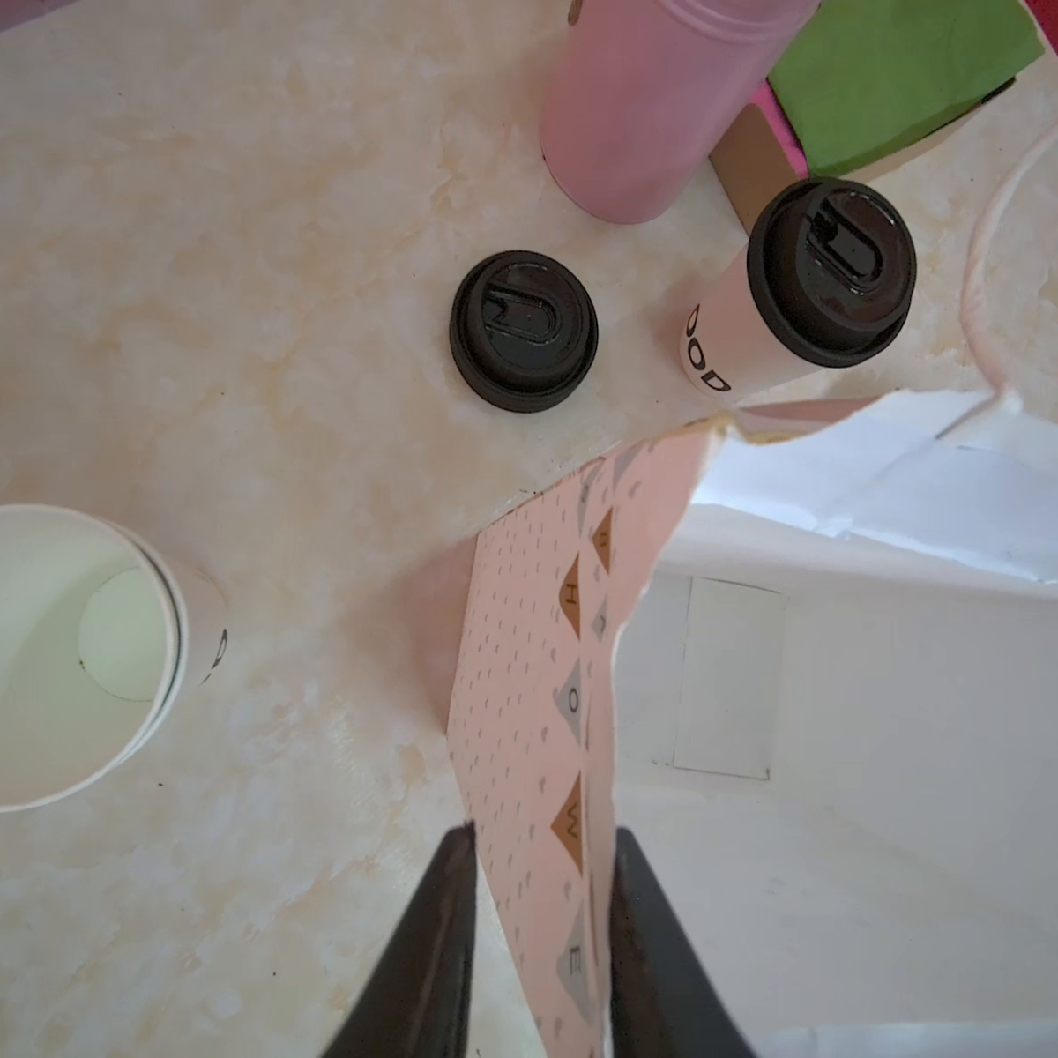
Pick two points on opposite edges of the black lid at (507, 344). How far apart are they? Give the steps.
Actual span ~ 8.6 cm
Edge pixels: (469, 383), (575, 277)
Span in pixels = sqrt((575 - 469)**2 + (383 - 277)**2) = 150 px
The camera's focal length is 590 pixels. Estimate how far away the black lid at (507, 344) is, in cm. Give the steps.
Distance = focal length * actual span / span in pixels = 590 * 8.6 / 150 = 33.8 cm
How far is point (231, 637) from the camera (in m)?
0.315
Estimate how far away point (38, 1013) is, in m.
0.278
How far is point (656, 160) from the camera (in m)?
0.336
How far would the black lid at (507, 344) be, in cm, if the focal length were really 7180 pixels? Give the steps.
Distance = focal length * actual span / span in pixels = 7180 * 8.6 / 150 = 411.7 cm
